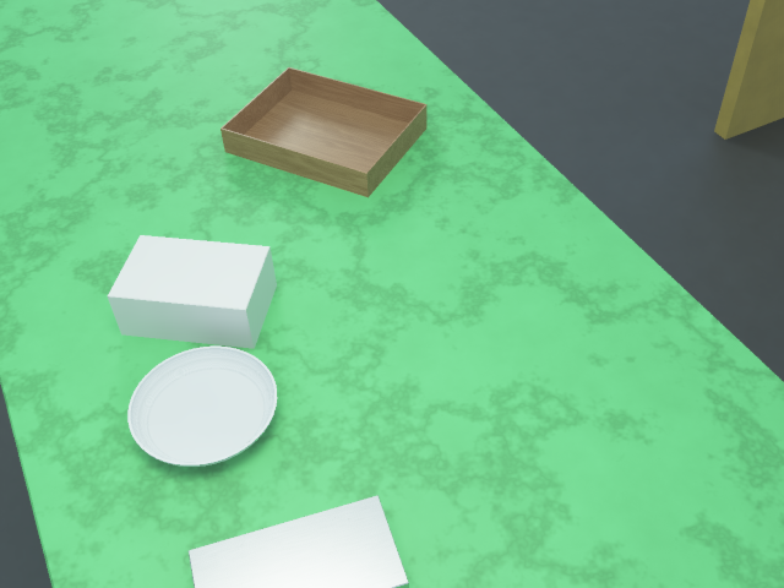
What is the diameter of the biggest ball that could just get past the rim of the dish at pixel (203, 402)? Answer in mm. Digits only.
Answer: 138
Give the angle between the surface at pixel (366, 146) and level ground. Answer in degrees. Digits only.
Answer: 0
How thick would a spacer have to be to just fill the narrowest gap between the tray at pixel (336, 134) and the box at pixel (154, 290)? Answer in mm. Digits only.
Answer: 180
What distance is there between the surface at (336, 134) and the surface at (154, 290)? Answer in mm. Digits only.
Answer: 390
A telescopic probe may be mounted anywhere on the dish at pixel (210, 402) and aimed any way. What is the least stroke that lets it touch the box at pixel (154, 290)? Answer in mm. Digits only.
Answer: 20
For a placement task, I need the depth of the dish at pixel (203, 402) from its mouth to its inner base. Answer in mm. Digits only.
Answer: 19
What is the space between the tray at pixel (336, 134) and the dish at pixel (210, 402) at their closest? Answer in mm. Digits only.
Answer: 292
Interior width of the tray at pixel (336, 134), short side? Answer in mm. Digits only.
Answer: 160
